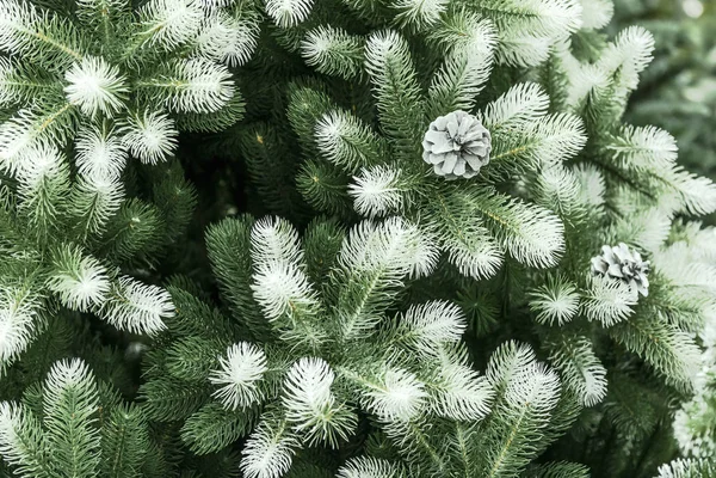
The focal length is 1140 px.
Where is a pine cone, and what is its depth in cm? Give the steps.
Location: (457, 146)
Edges: (423, 153), (489, 140)
Apparent size = sqrt((489 - 423)**2 + (153 - 140)**2) = 67 px
Real size ~ 5.5 cm
Depth = focal length * real size / apparent size = 1140 * 5.5 / 67 = 93.6 cm
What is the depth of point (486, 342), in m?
1.049
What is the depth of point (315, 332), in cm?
89.7
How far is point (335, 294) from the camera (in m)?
0.930
